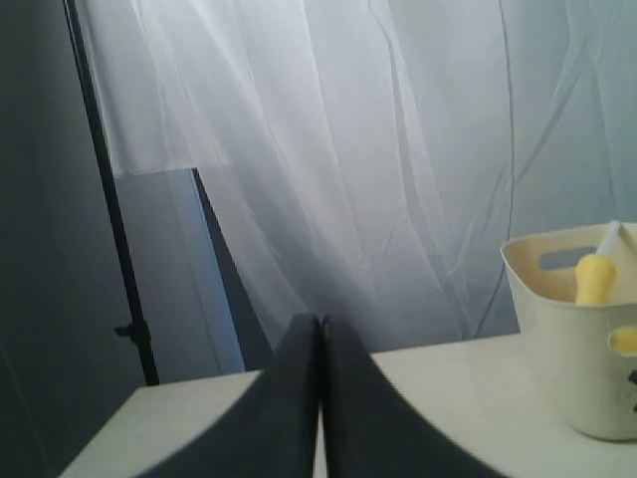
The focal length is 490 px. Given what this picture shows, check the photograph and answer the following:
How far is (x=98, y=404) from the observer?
1.242 meters

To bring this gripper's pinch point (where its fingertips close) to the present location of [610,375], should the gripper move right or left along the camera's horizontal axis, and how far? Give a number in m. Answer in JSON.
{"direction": "right", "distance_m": 0.254}

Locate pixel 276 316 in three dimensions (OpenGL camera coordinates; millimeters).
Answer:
(-85, -204, -1007)

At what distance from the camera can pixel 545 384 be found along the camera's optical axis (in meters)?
0.549

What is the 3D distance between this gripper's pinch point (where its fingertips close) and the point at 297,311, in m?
0.880

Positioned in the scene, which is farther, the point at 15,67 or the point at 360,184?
the point at 15,67

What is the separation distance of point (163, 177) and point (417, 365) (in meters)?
0.612

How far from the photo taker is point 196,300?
1.066 m

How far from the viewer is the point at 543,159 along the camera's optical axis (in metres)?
0.764

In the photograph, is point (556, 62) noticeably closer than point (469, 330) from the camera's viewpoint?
Yes

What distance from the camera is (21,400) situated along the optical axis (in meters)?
1.296

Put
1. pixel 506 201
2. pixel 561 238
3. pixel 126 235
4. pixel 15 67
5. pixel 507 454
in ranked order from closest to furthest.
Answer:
pixel 507 454
pixel 561 238
pixel 506 201
pixel 126 235
pixel 15 67

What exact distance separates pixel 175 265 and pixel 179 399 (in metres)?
0.394

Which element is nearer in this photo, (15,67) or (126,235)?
(126,235)

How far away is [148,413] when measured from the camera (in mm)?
686

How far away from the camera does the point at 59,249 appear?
1.134 meters

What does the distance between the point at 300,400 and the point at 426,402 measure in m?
0.548

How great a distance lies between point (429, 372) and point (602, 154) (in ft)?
1.404

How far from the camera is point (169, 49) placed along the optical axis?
84.0cm

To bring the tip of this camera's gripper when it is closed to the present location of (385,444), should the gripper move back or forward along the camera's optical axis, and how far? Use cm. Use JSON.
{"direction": "back", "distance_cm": 5.3}

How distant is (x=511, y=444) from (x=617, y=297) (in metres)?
0.284

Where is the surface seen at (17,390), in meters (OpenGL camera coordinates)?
(-0.781, -0.453, -1.288)

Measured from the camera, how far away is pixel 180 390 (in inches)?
28.96

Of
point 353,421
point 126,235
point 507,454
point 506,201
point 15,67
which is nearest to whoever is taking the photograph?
point 353,421

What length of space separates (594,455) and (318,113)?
1.914ft

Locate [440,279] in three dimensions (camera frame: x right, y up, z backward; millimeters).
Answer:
(213, -108, -849)

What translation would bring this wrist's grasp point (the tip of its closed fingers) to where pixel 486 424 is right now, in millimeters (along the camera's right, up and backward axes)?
(175, -185, -398)
